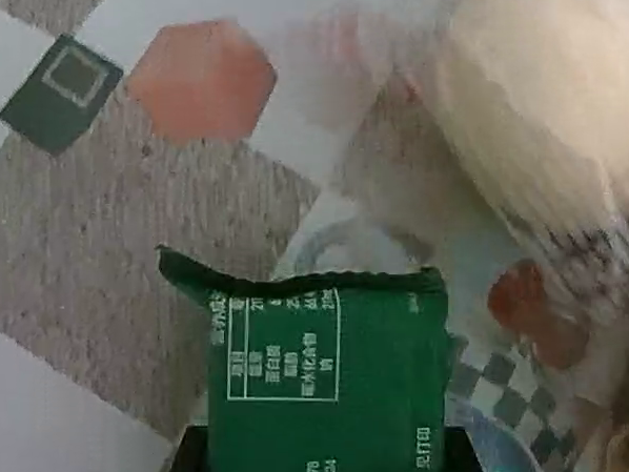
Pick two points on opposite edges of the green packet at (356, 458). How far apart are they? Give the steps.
Actual span ≈ 3.9 cm
Edges: (205, 461), (443, 457)
Span in pixels = √((443 - 205)² + (461 - 457)²) = 238 px
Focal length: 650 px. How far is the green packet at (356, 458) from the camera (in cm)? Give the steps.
Distance = focal length · actual span / span in pixels = 650 · 3.9 / 238 = 10.7 cm
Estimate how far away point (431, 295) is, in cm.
10.7
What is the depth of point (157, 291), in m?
0.127
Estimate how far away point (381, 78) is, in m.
0.135
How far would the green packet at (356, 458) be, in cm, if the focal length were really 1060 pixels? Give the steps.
Distance = focal length · actual span / span in pixels = 1060 · 3.9 / 238 = 17.4 cm
